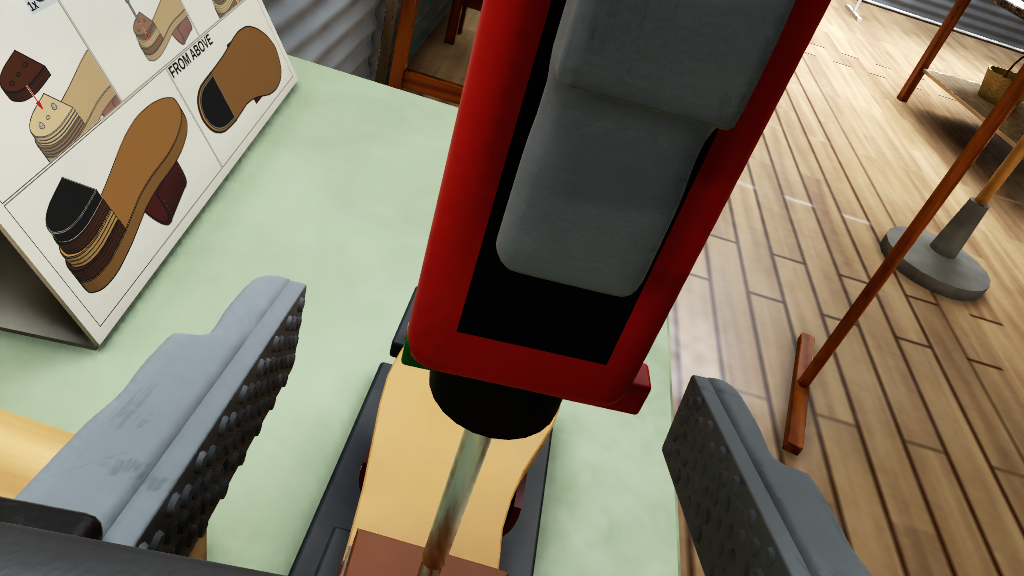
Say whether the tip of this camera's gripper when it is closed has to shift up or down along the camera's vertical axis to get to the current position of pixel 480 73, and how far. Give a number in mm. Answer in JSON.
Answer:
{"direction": "up", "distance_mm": 45}

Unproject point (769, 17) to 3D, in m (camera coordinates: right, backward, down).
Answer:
(0.026, -0.073, -0.027)

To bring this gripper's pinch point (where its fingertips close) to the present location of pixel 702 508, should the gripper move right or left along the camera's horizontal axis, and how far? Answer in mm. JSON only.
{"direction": "right", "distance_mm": 39}

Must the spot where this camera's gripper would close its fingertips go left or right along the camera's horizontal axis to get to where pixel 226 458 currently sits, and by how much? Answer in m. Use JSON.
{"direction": "left", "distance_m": 0.039}

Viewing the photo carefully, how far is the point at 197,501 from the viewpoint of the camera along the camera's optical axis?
9.7 cm

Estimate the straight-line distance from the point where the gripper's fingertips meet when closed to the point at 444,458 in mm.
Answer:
177

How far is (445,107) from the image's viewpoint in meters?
0.816

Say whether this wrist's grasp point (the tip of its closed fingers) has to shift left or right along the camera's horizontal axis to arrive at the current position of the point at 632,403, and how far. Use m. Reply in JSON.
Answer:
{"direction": "right", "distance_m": 0.029}

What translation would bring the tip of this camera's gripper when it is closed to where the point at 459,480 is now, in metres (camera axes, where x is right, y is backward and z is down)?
(-0.009, -0.021, 0.029)

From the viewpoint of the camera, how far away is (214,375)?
10.6cm

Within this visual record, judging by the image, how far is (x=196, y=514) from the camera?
96 mm

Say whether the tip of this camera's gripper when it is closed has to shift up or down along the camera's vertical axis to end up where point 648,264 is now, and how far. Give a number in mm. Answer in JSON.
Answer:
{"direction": "up", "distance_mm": 20}

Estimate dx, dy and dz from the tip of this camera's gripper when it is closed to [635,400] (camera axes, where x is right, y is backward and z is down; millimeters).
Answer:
(30, 0, 6)

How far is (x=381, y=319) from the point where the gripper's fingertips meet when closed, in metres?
0.379

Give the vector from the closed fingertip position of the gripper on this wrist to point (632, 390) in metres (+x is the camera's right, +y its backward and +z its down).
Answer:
(0.029, 0.001, 0.004)

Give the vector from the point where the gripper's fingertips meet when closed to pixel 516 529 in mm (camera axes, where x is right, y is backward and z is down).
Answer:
(6, -248, 116)

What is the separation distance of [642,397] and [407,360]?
5.0cm

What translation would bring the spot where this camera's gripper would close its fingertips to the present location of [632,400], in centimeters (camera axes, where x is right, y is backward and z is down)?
(2.9, -0.1, 0.6)
